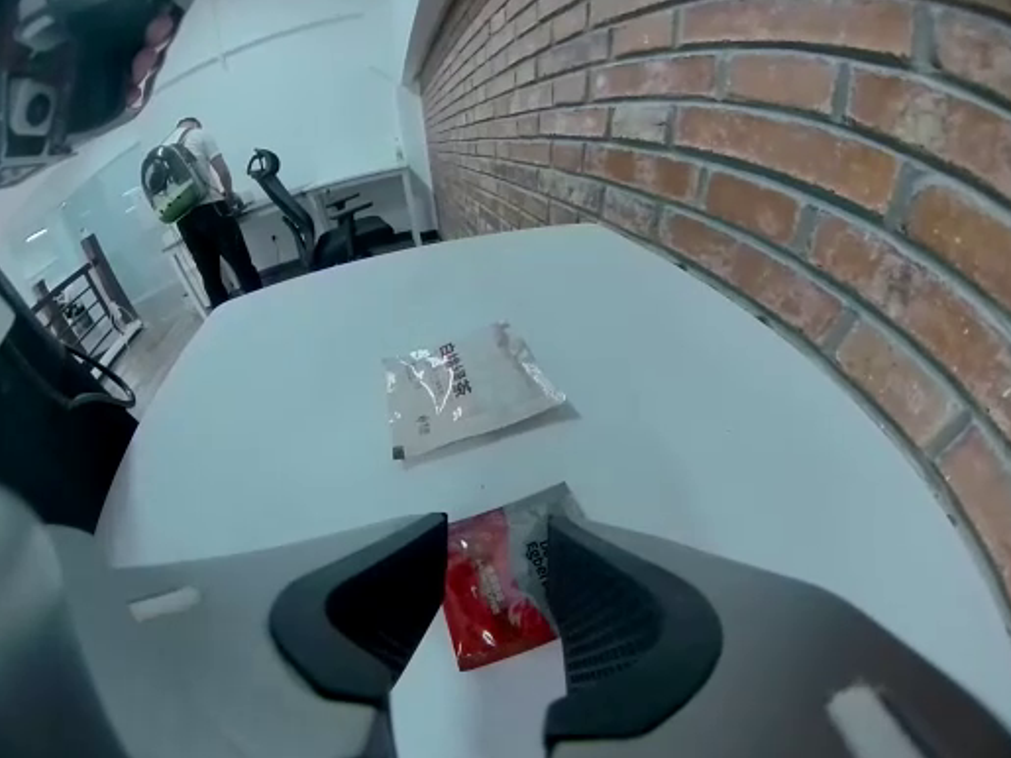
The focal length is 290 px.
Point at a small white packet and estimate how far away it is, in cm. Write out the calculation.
Position in the image: (478, 383)
Edge pixels: (389, 410), (536, 365)
Apparent size = √((536 − 389)² + (410 − 365)²) = 154 px
True size ≈ 9.3 cm
Depth = focal length × true size / apparent size = 290 × 9.3 / 154 = 17.5 cm
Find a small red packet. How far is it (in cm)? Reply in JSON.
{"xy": [495, 562], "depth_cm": 11.1}
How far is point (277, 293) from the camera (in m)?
0.311
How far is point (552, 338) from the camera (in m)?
0.215
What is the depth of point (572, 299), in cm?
25.5
